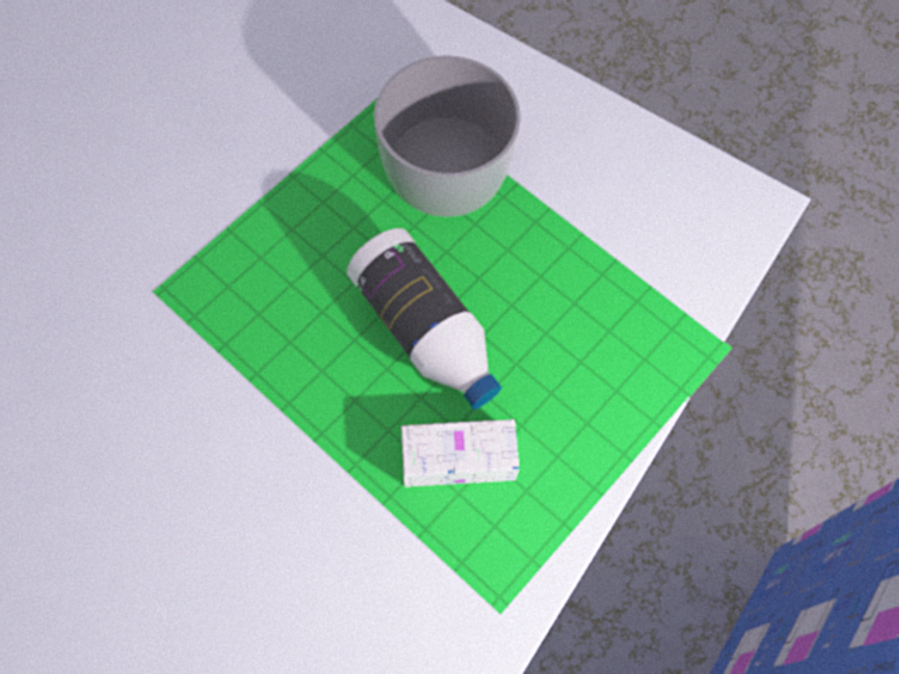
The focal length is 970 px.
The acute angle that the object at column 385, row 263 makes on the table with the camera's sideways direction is 55°.
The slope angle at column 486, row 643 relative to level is 0°.
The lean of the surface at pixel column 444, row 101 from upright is 9°.
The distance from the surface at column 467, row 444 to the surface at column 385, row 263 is 16.6 cm.
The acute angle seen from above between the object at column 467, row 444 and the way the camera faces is 84°.
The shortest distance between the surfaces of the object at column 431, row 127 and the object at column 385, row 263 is 3.8 cm.
